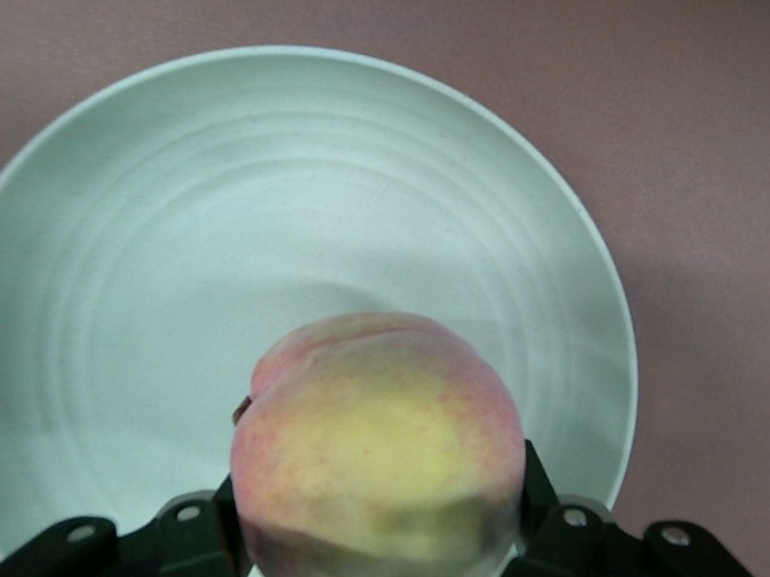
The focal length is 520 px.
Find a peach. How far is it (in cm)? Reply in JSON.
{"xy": [377, 460], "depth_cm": 11.0}
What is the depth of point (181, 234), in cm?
18.1
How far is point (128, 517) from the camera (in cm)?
19.1
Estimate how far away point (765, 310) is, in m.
0.199
